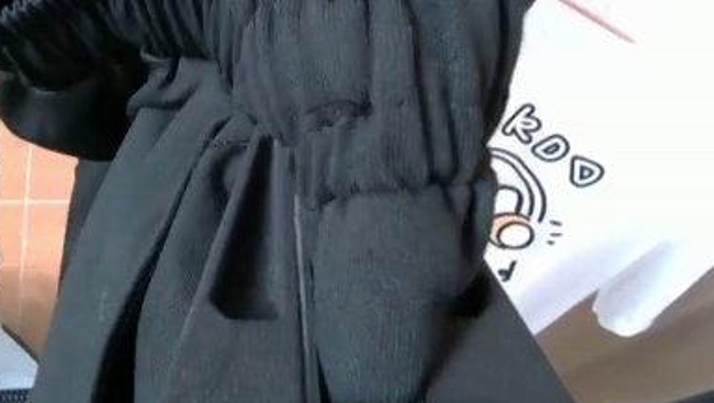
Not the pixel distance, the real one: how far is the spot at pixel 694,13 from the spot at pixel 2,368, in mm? Approximately 969 millimeters
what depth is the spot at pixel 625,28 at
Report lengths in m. Approximately 0.556 meters
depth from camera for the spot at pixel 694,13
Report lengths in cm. Approximately 52.8 centimeters
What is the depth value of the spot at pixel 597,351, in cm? Approximately 89.1 centimeters
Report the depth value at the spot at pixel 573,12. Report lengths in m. Approximately 0.557 meters
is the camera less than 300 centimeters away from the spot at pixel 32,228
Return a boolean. True
